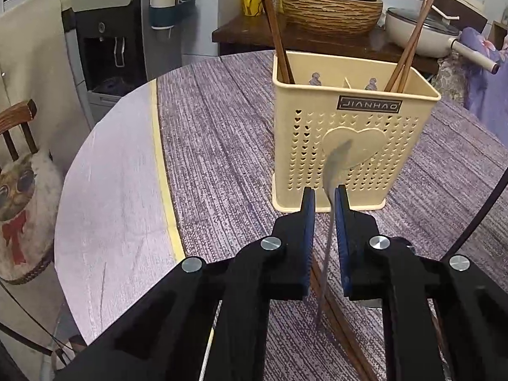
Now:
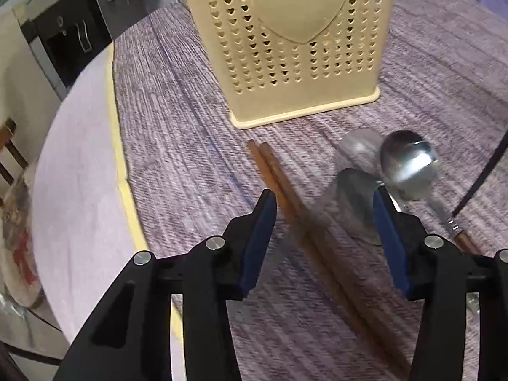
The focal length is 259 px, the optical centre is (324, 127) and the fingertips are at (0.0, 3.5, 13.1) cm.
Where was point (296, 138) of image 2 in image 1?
[321, 228]
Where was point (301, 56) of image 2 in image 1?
[341, 175]
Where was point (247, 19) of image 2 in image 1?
[314, 148]
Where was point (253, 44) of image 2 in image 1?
[312, 163]
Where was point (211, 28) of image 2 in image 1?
[288, 148]
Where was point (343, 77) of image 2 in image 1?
[364, 191]
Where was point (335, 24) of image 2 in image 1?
[370, 160]
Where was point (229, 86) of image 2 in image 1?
[284, 184]
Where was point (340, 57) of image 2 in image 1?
[366, 180]
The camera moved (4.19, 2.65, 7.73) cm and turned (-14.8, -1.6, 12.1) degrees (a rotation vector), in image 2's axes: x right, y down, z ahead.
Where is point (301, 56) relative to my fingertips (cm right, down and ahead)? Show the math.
Same point in image 1: (341, 175)
Lens distortion: small
Corrected for the turn = (341, 175) rotated by (14.8, 1.6, -12.1) degrees = (351, 103)
Shift in x = 351 - 301 = 50 px
Pixels from centre = 351 - 324 = 27 px
Depth = (focal length * move right - pixels from centre * move ahead) / shift = (259 * 4.19 - 27 * 7.73) / 50 = (1085.21 - 208.71) / 50 = 876.5 / 50 = 17.5 cm
Right of the camera ~ -1.6 cm
Down from the camera ~ -5.0 cm
Offset = (right, down, depth) - fingertips = (-1.6, -5.0, 17.5) - (0.0, 3.5, 13.1) = (-1.6, -8.5, 4.4) cm
Is that point where the fingertips would close? no
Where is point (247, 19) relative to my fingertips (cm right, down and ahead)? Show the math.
Same point in image 1: (314, 148)
Lens distortion: too large to triangulate
Depth ~ 14.1 cm
Right of the camera ~ -4.6 cm
Down from the camera ~ -6.5 cm
Offset = (right, down, depth) - fingertips = (-4.6, -6.5, 14.1) - (0.0, 3.5, 13.1) = (-4.6, -10.0, 1.0) cm
Is that point where the fingertips would close? no
